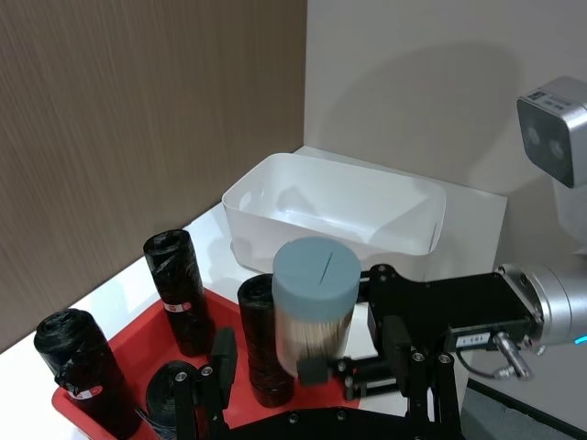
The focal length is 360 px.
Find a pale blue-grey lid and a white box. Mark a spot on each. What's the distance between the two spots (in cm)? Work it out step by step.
Pale blue-grey lid: at (316, 270), depth ≈ 19.6 cm
White box: at (383, 214), depth ≈ 62.4 cm
Offset in the image plane ≈ 14.4 cm
Depth offset = 62.4 − 19.6 = 42.8 cm
Straight-line distance = √(offset in the image plane² + depth offset²) = √(14.4² + 42.8²) = 45.2 cm
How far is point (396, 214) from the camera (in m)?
0.614
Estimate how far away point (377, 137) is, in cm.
83.3
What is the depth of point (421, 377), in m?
0.148
